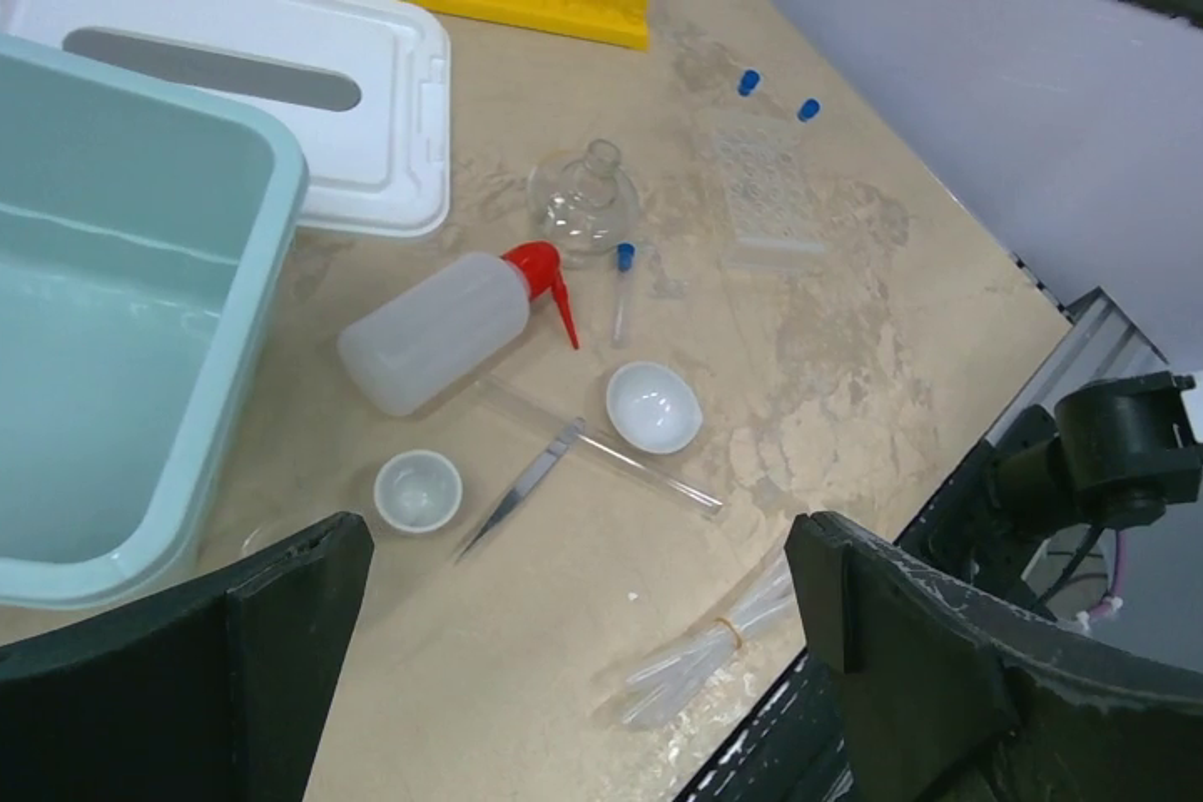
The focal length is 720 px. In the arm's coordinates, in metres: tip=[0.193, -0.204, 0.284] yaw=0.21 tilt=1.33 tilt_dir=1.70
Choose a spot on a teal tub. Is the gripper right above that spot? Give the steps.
Teal tub: pixel (107, 184)
Going straight down, the gripper lands at: (449, 684)
Offset right in the picture ≈ -0.193 m
Offset up in the picture ≈ 0.206 m
Picture right, in the arm's axes = (cos(yaw), sin(yaw)) = (cos(0.21), sin(0.21)) = (0.978, 0.208)
Picture up, in the arm's axes = (-sin(yaw), cos(yaw)) = (-0.208, 0.978)
Move = offset right × picture right + offset up × picture up = -0.193 × (0.978, 0.208) + 0.206 × (-0.208, 0.978) = (-0.232, 0.161) m
New position = tip + move = (0.193, -0.204) + (-0.232, 0.161) = (-0.039, -0.043) m
Distance to move = √((-0.232)² + 0.161²) = 0.282 m
Lined up (within 0.02 m)? 0.282 ≥ 0.02, so no
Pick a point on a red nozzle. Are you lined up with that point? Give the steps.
Red nozzle: pixel (535, 258)
Going straight down, the gripper lands at: (449, 684)
Offset right in the picture ≈ 0.020 m
Offset up in the picture ≈ 0.248 m
Picture right, in the arm's axes = (cos(yaw), sin(yaw)) = (cos(0.21), sin(0.21)) = (0.978, 0.208)
Picture up, in the arm's axes = (-sin(yaw), cos(yaw)) = (-0.208, 0.978)
Move = offset right × picture right + offset up × picture up = 0.020 × (0.978, 0.208) + 0.248 × (-0.208, 0.978) = (-0.032, 0.247) m
New position = tip + move = (0.193, -0.204) + (-0.032, 0.247) = (0.161, 0.043) m
Distance to move = √((-0.032)² + 0.247²) = 0.249 m
Lined up (within 0.02 m)? 0.249 ≥ 0.02, so no
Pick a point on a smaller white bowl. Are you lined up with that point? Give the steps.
Smaller white bowl: pixel (654, 408)
Going straight down, the gripper lands at: (449, 684)
Offset right in the picture ≈ 0.112 m
Offset up in the picture ≈ 0.174 m
Picture right, in the arm's axes = (cos(yaw), sin(yaw)) = (cos(0.21), sin(0.21)) = (0.978, 0.208)
Picture up, in the arm's axes = (-sin(yaw), cos(yaw)) = (-0.208, 0.978)
Move = offset right × picture right + offset up × picture up = 0.112 × (0.978, 0.208) + 0.174 × (-0.208, 0.978) = (0.073, 0.193) m
New position = tip + move = (0.193, -0.204) + (0.073, 0.193) = (0.266, -0.011) m
Distance to move = √(0.073² + 0.193²) = 0.206 m
Lined up (within 0.02 m)? 0.206 ≥ 0.02, so no
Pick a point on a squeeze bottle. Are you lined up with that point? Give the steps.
Squeeze bottle: pixel (421, 341)
Going straight down, the gripper lands at: (449, 684)
Offset right in the picture ≈ -0.039 m
Offset up in the picture ≈ 0.170 m
Picture right, in the arm's axes = (cos(yaw), sin(yaw)) = (cos(0.21), sin(0.21)) = (0.978, 0.208)
Picture up, in the arm's axes = (-sin(yaw), cos(yaw)) = (-0.208, 0.978)
Move = offset right × picture right + offset up × picture up = -0.039 × (0.978, 0.208) + 0.170 × (-0.208, 0.978) = (-0.074, 0.158) m
New position = tip + move = (0.193, -0.204) + (-0.074, 0.158) = (0.119, -0.046) m
Distance to move = √((-0.074)² + 0.158²) = 0.174 m
Lined up (within 0.02 m)? 0.174 ≥ 0.02, so no
